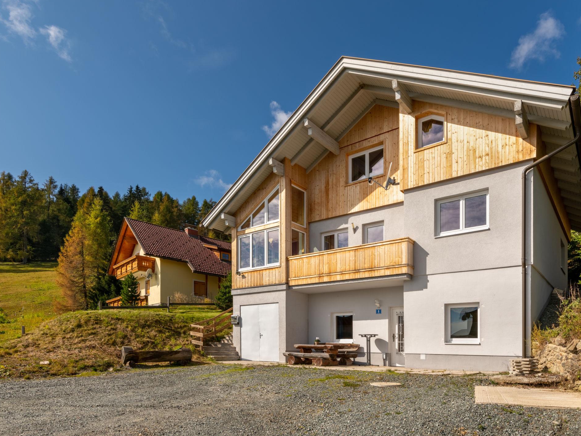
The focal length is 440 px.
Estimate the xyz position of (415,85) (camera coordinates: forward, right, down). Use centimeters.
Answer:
(1473, 415, -442)

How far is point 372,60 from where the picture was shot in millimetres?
15549

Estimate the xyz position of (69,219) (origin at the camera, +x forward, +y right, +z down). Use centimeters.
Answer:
(7561, -3828, 29)

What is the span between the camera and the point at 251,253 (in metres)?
19.4

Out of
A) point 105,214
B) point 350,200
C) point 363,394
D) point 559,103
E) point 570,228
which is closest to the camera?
point 363,394

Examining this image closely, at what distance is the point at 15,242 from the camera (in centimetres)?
6372

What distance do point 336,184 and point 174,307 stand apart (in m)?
15.1

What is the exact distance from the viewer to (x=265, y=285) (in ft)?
60.6

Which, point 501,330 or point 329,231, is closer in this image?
point 501,330

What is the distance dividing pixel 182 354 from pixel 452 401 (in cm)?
1098

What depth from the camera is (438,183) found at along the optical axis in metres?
14.4

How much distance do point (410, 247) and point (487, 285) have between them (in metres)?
2.58

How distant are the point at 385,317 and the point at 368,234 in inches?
127

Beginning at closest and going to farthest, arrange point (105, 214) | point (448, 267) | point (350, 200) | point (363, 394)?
1. point (363, 394)
2. point (448, 267)
3. point (350, 200)
4. point (105, 214)

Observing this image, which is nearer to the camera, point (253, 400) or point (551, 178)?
point (253, 400)

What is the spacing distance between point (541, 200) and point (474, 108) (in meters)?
3.60

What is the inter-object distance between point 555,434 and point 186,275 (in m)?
29.5

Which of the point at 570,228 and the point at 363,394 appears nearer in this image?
the point at 363,394

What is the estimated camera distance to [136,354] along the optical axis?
15432 millimetres

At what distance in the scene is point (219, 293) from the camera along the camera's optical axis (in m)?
26.9

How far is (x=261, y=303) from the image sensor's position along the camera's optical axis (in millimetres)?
18577

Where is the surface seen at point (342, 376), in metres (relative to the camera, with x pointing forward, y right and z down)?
(12.04, 1.40, 4.29)

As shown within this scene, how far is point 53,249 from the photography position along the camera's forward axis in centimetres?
7102
